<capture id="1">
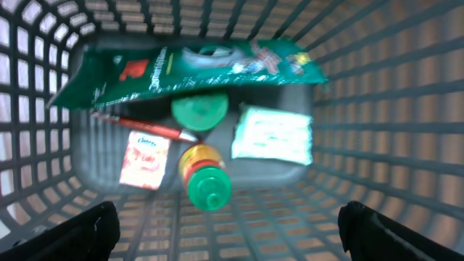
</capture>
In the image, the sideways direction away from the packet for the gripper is right.
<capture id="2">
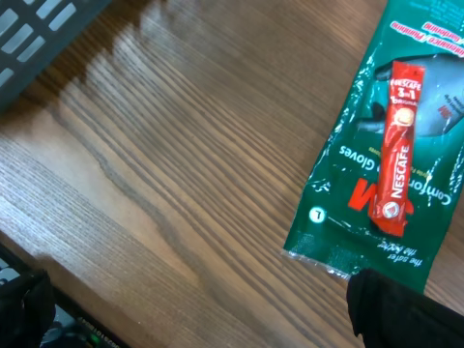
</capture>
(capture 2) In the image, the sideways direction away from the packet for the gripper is left.
